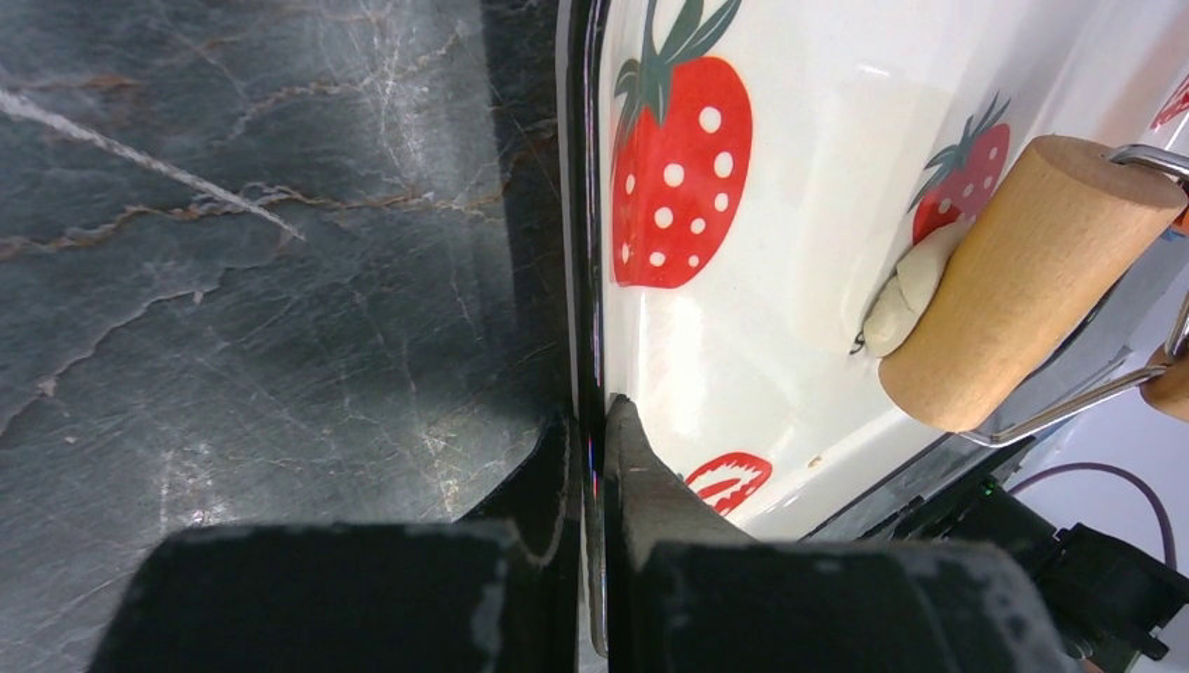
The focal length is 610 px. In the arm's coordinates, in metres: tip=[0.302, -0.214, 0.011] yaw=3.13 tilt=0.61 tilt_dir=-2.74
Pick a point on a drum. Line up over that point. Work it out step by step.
Drum: pixel (1015, 288)
Going straight down, the gripper lands at: (584, 400)
Gap right in the picture ≈ 0.130 m
Gap up in the picture ≈ 0.009 m
Picture right, in the arm's axes = (cos(yaw), sin(yaw)) = (cos(3.13), sin(3.13)) = (-1.000, 0.012)
Picture up, in the arm's axes = (-sin(yaw), cos(yaw)) = (-0.012, -1.000)
Move = gap right × picture right + gap up × picture up = 0.130 × (-1.000, 0.012) + 0.009 × (-0.012, -1.000) = (-0.130, -0.007) m
Goal = tip + move = (0.302, -0.214) + (-0.130, -0.007) = (0.172, -0.221) m
Length of the move = √((-0.130)² + (-0.007)²) = 0.130 m
Lined up already (within 0.02 m)? 0.130 ≥ 0.02, so no
